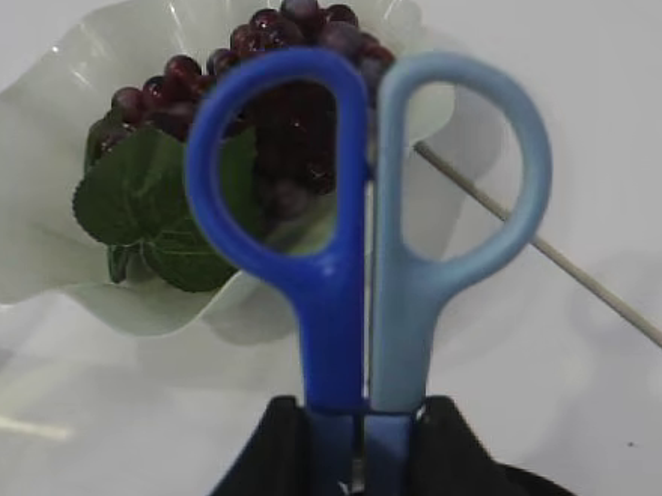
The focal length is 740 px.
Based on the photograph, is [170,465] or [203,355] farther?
[203,355]

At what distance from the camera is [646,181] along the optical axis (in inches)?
12.20

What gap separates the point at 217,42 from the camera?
404 mm

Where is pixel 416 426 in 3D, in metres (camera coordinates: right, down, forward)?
(0.012, 0.026, 0.107)

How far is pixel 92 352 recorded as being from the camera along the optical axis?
12.85 inches

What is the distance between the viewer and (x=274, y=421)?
0.11 meters

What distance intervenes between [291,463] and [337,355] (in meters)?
0.02

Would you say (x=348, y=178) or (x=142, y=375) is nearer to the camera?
(x=348, y=178)

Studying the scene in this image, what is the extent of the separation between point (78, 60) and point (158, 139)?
14.1 centimetres

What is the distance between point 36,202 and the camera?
0.35m

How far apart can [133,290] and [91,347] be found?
0.04m

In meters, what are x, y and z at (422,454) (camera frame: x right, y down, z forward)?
(0.012, 0.028, 0.100)

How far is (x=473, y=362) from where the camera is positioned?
0.28 meters

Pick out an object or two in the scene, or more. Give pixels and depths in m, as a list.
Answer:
- blue scissors [357, 232]: 0.106 m
- pale green plate [14, 185]: 0.346 m

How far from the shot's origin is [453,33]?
1.324 feet

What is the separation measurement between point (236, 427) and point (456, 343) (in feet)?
0.30

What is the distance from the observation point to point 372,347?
0.11m

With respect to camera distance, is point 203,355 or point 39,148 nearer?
point 203,355
